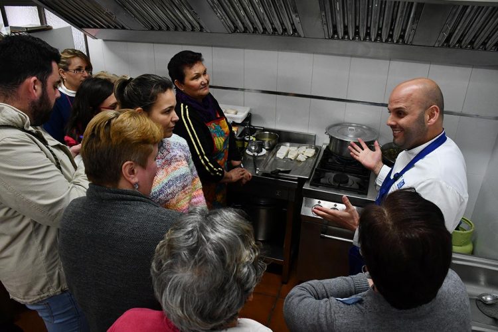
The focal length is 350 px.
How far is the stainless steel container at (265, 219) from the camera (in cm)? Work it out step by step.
Endpoints: (264, 198), (264, 241)
Real size ≈ 32.3 cm
Size in pixels = 241 - 198 = 43 px
Depth = focal length * real size / size in pixels = 350 * 32.3 / 43 = 262.9 cm
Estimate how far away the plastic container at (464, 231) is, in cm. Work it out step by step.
Endpoints: (463, 217), (463, 245)
Real size ≈ 17.5 cm
Size in pixels = 245 - 217 = 28 px
Depth = focal length * real size / size in pixels = 350 * 17.5 / 28 = 218.8 cm
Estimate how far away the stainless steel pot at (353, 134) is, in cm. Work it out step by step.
Endpoints: (325, 133), (378, 133)
Real size ≈ 34.8 cm
Size in pixels = 378 - 325 = 53 px
Depth = focal length * real size / size in pixels = 350 * 34.8 / 53 = 229.8 cm
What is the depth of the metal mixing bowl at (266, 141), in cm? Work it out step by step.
Endpoints: (254, 136), (278, 136)
Real size ≈ 18.5 cm
Size in pixels = 278 - 254 = 24 px
Depth = focal length * real size / size in pixels = 350 * 18.5 / 24 = 269.8 cm
